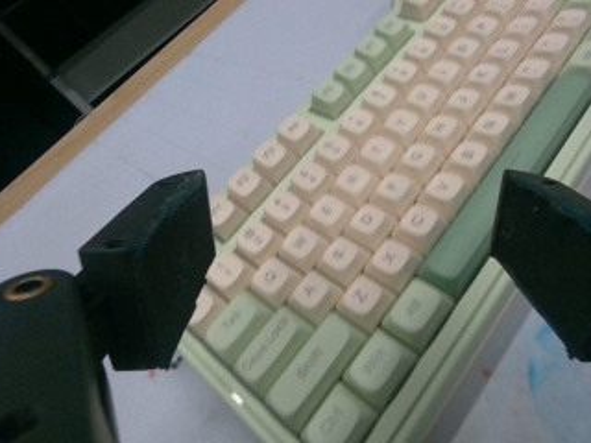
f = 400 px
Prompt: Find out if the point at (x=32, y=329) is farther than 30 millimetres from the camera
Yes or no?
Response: yes

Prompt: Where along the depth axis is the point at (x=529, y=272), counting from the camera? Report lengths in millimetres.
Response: 93

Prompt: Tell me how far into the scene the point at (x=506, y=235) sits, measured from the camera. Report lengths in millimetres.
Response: 101

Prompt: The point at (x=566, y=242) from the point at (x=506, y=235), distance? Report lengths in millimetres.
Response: 21

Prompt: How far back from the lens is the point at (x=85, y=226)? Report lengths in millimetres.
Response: 294

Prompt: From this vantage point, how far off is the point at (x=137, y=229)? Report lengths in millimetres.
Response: 81

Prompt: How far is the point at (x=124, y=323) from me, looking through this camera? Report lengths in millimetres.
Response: 79

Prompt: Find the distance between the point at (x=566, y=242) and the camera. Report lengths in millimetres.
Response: 80

